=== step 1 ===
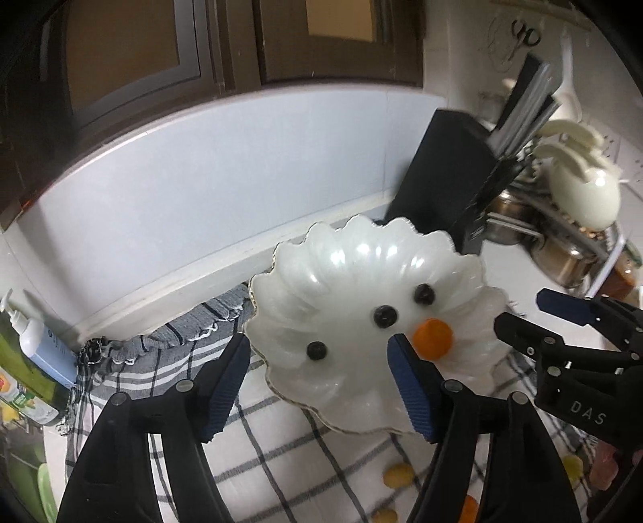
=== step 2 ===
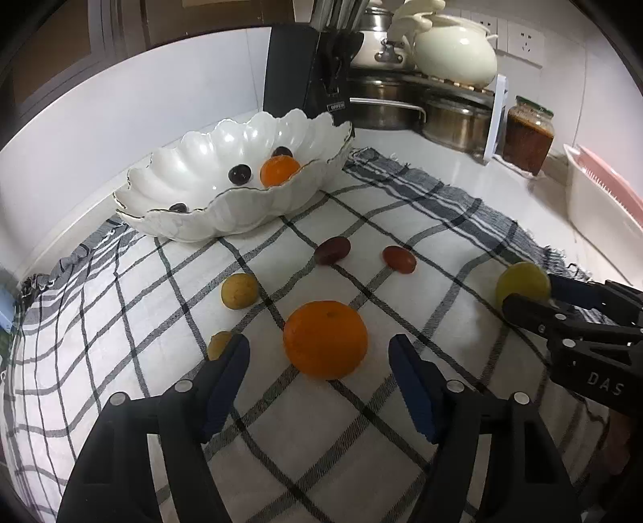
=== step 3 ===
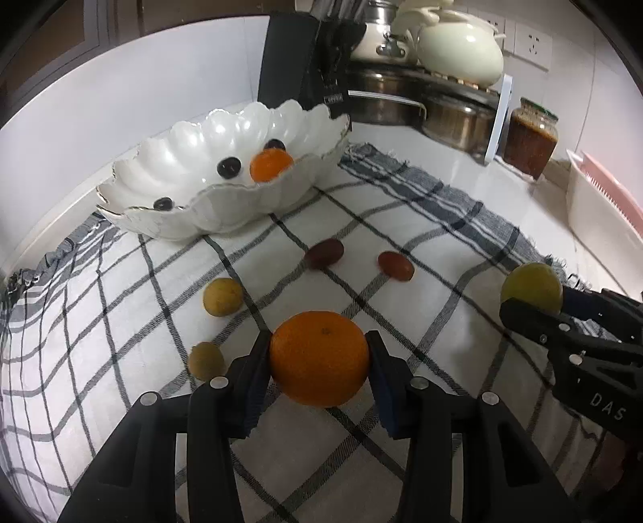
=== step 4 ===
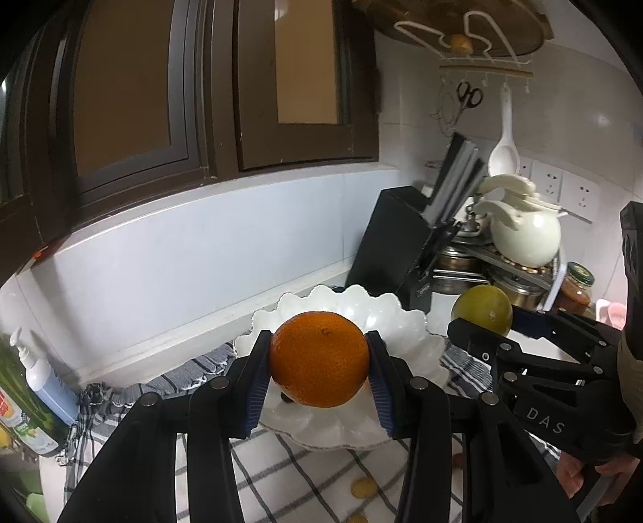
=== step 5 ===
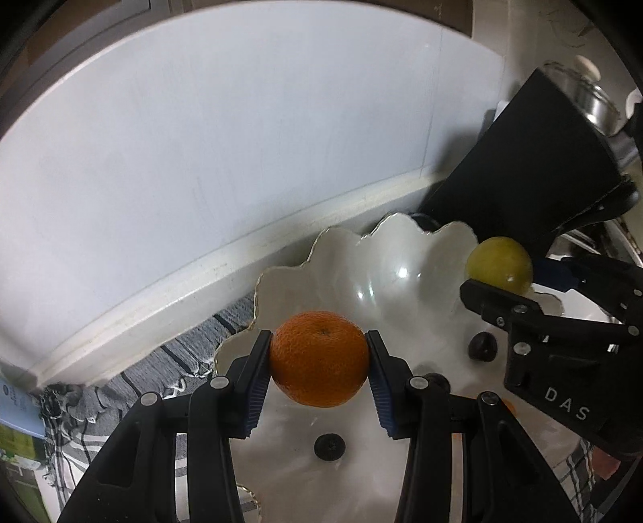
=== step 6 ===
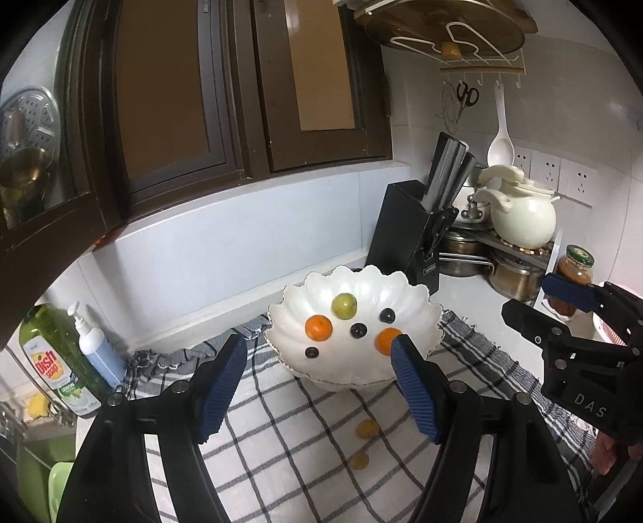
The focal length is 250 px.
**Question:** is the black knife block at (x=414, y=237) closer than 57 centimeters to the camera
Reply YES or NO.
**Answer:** YES

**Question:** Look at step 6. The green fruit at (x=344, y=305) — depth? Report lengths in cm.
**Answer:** That's 44.3 centimeters.

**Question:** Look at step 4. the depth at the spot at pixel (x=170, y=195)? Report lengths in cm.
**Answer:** Estimated at 31.9 centimeters.

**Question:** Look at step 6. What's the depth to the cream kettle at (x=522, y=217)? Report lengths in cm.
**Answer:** The cream kettle at (x=522, y=217) sits about 34.0 centimeters away.

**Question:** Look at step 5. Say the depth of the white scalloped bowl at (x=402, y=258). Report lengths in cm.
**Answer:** Its depth is about 21.0 centimeters.

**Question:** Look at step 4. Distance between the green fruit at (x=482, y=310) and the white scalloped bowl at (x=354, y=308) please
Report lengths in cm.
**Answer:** That's roughly 29.0 centimeters.

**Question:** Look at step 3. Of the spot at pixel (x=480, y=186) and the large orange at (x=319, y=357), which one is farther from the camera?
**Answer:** That would be the spot at pixel (x=480, y=186).

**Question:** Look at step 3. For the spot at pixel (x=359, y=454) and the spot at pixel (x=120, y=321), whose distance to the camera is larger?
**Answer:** Farther: the spot at pixel (x=120, y=321)

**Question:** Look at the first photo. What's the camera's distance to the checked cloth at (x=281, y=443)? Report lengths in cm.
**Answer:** 20.0 centimeters from the camera.

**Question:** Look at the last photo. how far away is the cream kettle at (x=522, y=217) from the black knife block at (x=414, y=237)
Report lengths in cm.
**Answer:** About 23.0 centimeters, straight-line.

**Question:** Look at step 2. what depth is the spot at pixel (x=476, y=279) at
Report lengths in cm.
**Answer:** That's 17.8 centimeters.

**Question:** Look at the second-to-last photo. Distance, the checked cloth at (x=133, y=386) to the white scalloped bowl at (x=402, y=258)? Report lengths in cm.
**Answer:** roughly 29.3 centimeters

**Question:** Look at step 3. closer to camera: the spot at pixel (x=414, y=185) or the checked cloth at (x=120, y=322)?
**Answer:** That would be the checked cloth at (x=120, y=322).

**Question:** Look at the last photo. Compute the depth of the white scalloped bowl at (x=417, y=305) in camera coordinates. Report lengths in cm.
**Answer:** Somewhere near 41.6 centimeters.

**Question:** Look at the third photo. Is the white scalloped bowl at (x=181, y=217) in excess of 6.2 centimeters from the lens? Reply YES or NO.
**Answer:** YES

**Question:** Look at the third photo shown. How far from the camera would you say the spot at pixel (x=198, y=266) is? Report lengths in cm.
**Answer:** I'd say 18.9 centimeters.

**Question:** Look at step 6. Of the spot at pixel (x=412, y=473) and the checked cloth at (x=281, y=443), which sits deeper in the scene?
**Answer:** The checked cloth at (x=281, y=443) sits farther back.

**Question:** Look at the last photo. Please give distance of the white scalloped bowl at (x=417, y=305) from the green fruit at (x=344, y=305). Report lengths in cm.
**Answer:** approx 13.4 centimeters

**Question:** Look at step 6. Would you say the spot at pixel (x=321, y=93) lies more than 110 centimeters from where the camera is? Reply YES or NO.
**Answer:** NO

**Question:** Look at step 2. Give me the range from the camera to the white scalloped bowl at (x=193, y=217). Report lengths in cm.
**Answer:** About 16.3 centimeters from the camera.

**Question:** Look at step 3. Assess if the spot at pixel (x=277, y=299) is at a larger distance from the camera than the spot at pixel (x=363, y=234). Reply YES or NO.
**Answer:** NO

